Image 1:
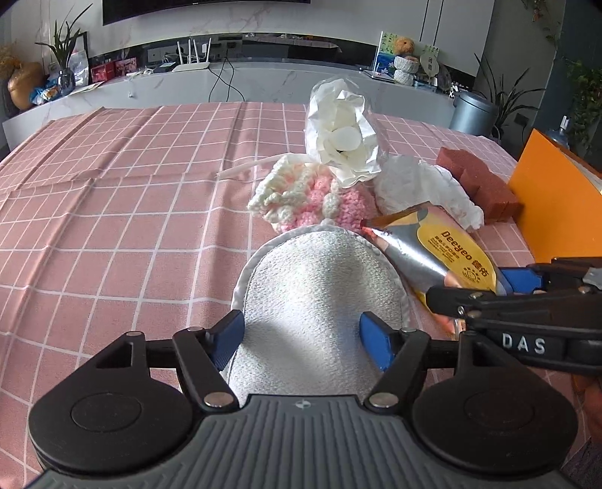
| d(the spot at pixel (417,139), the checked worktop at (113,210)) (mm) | 445 |
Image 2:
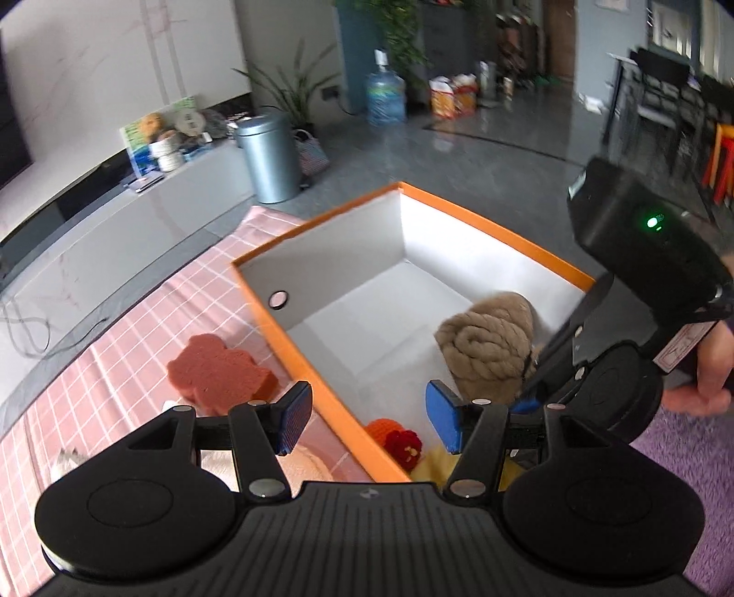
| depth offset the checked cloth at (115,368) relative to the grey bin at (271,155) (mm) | -997 |
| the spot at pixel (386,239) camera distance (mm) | 385 |
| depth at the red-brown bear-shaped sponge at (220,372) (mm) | 278 |
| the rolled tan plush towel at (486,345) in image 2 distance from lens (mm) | 264 |
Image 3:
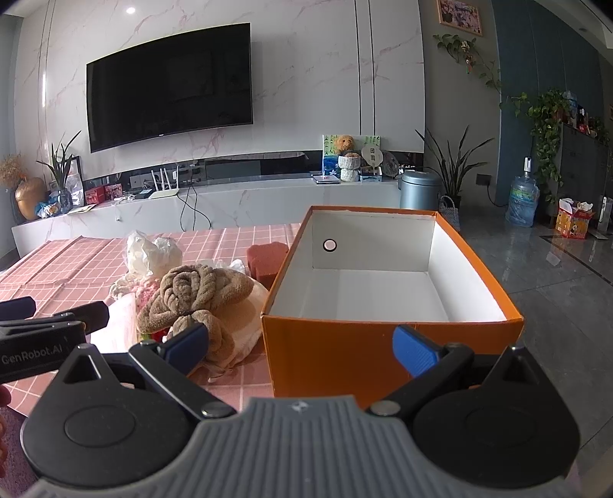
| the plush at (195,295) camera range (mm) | 302 |
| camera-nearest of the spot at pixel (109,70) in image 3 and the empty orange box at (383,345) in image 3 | empty orange box at (383,345) in image 3 |
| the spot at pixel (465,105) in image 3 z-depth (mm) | 1683 |
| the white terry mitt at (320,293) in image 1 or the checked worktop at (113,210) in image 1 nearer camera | white terry mitt |
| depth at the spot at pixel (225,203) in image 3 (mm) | 1638 |
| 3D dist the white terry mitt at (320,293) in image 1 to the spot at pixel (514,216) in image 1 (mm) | 308 |
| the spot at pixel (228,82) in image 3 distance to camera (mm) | 1462 |
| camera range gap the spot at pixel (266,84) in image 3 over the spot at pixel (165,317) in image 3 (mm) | 1291 |
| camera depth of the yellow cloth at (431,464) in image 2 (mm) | 217 |
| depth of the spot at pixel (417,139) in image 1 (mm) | 416 |
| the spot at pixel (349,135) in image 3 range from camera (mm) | 1755 |
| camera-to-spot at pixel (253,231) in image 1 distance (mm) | 224 |
